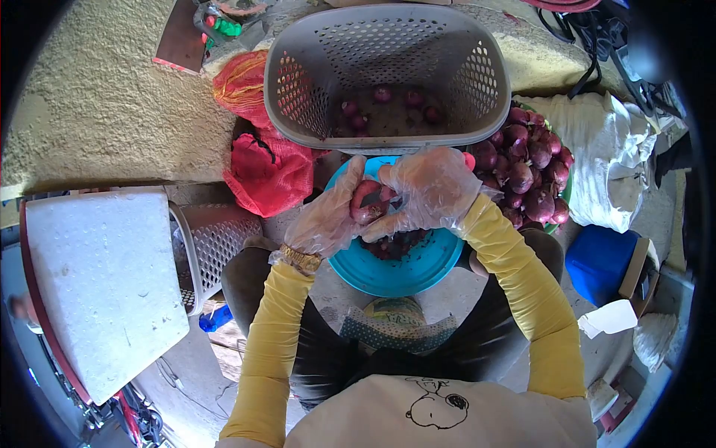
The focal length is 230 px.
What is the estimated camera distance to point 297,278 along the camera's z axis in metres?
0.27

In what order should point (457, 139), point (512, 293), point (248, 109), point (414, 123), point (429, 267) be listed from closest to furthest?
point (512, 293)
point (457, 139)
point (248, 109)
point (429, 267)
point (414, 123)

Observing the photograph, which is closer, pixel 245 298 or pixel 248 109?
pixel 245 298

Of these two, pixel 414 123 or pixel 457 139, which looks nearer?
pixel 457 139

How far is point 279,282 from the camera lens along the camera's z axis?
0.26 meters

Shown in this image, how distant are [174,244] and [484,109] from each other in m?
1.06

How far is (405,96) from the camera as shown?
2.156ft

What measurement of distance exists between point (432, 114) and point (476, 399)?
71.5 cm

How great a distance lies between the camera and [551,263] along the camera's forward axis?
22.8 cm

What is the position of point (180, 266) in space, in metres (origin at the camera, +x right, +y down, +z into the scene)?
(-0.690, 0.171, 0.745)

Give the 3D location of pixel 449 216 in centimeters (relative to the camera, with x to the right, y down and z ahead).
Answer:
(11.2, -1.0, 24.1)

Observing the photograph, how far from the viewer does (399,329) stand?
0.42m

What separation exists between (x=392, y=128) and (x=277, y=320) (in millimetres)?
663

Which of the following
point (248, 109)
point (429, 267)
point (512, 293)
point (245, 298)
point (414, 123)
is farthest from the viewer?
point (414, 123)

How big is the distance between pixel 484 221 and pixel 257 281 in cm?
29.0

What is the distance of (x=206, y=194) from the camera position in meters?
0.87

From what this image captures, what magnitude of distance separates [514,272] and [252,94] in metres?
0.62

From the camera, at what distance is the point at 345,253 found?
702mm

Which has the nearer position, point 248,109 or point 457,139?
point 457,139

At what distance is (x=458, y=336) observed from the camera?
35.2 cm

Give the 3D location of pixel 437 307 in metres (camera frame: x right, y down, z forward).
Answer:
(0.329, 0.307, 0.776)

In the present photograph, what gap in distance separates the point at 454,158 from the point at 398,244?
547mm

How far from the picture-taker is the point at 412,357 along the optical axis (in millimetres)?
364
